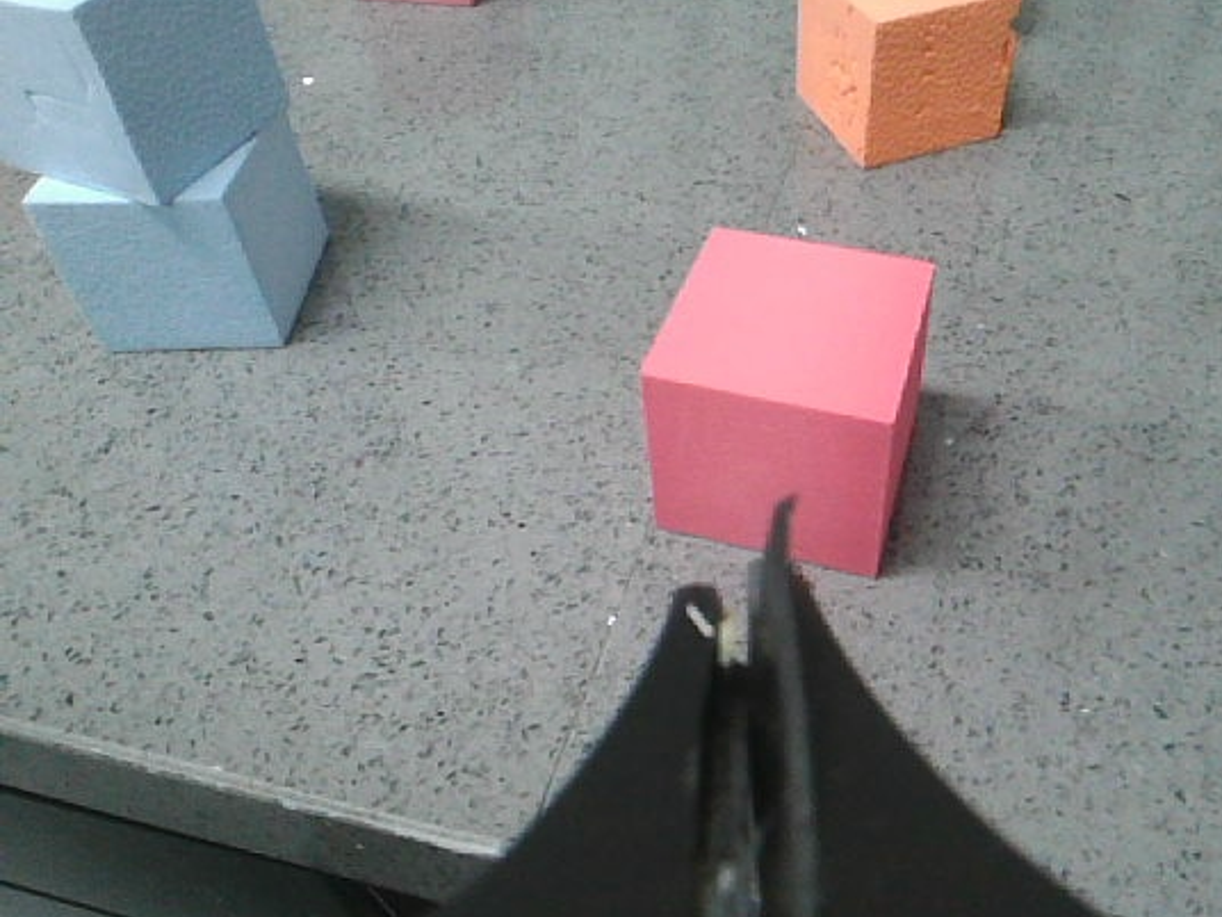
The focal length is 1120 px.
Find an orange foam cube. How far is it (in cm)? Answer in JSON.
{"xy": [908, 44], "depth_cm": 39.9}
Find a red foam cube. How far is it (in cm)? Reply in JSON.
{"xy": [783, 366], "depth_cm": 26.7}
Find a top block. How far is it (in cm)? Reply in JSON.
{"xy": [140, 69], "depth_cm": 30.4}
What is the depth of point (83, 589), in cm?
29.9
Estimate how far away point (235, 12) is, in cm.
32.9
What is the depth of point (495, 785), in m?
0.26
